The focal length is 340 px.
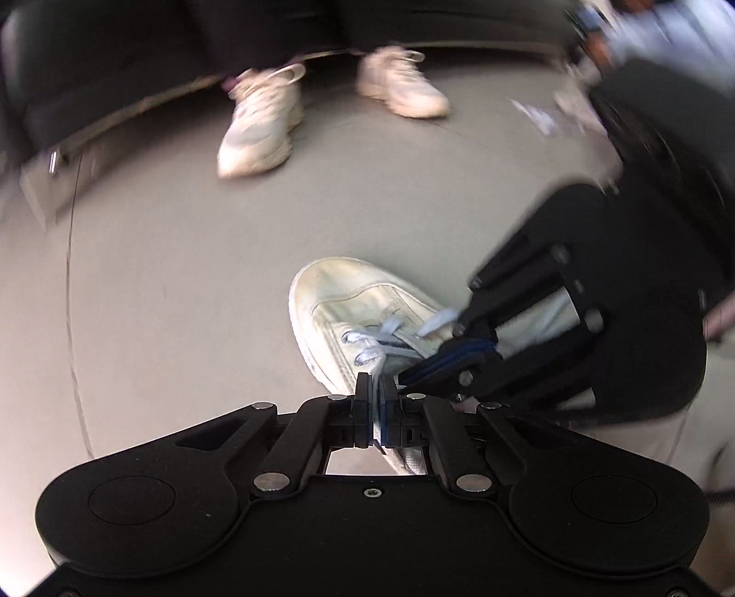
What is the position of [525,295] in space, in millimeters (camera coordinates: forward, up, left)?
(149, 4, -69)

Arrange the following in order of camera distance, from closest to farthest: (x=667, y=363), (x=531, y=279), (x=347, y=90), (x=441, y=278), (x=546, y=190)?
(x=667, y=363) → (x=531, y=279) → (x=441, y=278) → (x=546, y=190) → (x=347, y=90)

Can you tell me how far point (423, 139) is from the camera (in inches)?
18.36

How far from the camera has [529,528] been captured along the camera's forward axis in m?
0.042

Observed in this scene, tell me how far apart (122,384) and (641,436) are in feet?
1.366

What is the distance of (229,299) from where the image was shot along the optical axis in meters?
0.275

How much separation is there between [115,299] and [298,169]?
27.0cm

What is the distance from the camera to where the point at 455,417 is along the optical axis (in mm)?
95

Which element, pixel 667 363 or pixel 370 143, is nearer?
pixel 667 363

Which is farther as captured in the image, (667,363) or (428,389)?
(428,389)

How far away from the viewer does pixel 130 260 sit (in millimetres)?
311

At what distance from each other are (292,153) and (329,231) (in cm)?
19.3

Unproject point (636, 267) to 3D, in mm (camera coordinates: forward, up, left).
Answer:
(103, 14, -100)

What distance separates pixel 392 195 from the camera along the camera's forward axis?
1.203ft

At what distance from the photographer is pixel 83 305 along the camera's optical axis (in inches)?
10.65

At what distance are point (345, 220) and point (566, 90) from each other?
0.984 m

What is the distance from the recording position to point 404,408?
0.116m

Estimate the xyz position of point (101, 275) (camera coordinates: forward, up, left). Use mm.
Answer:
(297, 31, 310)

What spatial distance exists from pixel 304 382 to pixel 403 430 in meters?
0.132

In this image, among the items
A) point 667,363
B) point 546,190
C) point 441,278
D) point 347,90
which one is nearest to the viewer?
point 667,363

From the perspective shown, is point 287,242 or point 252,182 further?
point 252,182

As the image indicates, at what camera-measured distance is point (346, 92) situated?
623 mm

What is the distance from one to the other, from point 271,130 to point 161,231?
18.6cm
